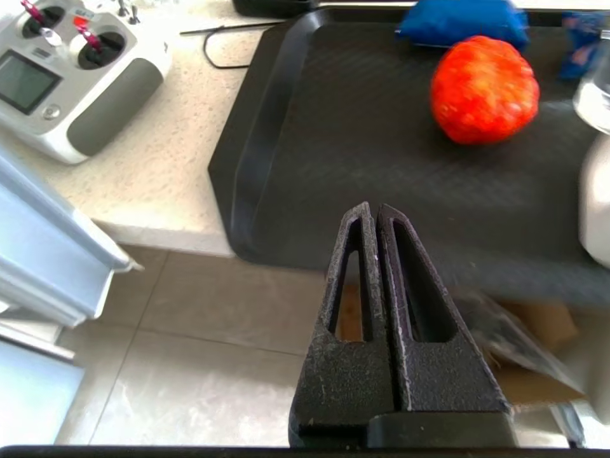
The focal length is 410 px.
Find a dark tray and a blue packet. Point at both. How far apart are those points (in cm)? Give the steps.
Dark tray: at (333, 142), depth ~ 35.6 cm
Blue packet: at (441, 23), depth ~ 37.3 cm
Offset across the image ~ 15.0 cm
Depth offset = 37.3 - 35.6 = 1.7 cm
Distance = sqrt(offset across the image**2 + depth offset**2) = sqrt(15.0**2 + 1.7**2) = 15.1 cm
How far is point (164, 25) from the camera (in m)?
0.480
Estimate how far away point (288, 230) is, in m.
0.315
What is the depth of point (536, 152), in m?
0.328
